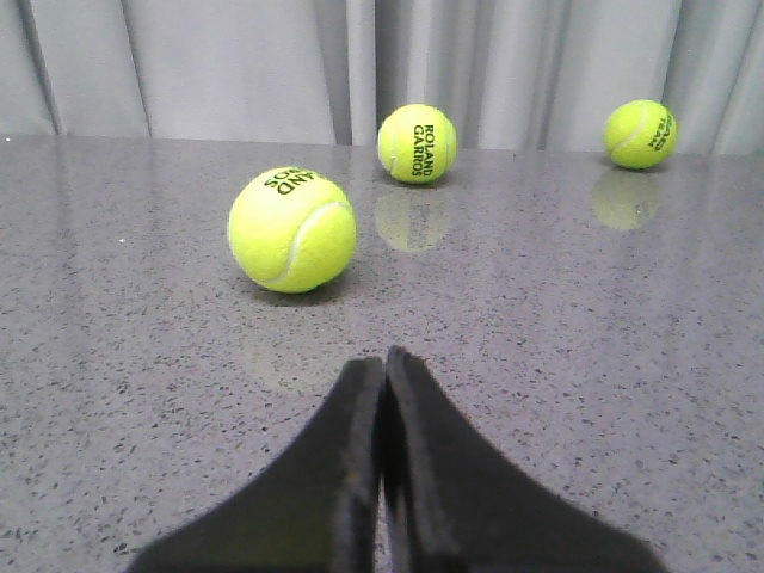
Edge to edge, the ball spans 7 cm.
